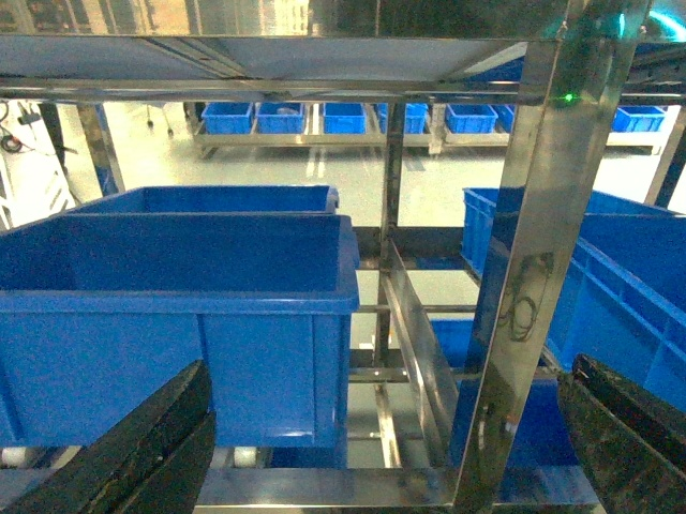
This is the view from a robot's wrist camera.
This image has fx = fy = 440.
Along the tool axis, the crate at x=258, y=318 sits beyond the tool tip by 9.0 in.
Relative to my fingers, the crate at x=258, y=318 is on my left.
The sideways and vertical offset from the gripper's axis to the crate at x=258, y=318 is 3.5 in left and 6.3 in down.
